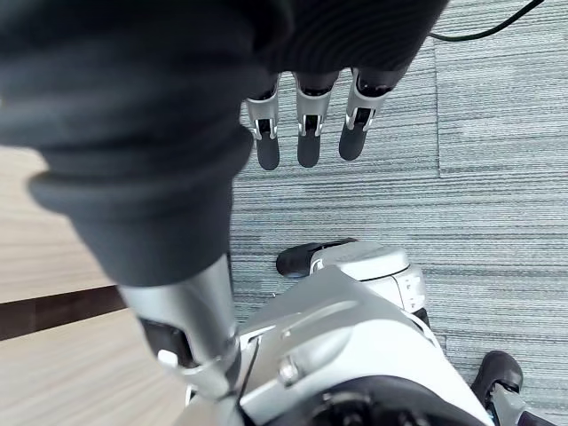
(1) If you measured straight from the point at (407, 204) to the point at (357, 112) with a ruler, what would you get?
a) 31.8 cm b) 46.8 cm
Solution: b
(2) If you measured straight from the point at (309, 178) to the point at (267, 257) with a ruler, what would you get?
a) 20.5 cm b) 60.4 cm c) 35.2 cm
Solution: a
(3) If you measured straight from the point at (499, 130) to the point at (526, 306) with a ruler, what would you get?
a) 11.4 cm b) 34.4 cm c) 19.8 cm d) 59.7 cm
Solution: b
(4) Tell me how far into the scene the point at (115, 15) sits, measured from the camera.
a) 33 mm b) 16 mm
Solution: a
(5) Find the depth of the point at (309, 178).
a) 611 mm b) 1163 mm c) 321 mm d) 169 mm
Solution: a
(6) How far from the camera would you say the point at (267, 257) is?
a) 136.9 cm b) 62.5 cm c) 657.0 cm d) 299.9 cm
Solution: b
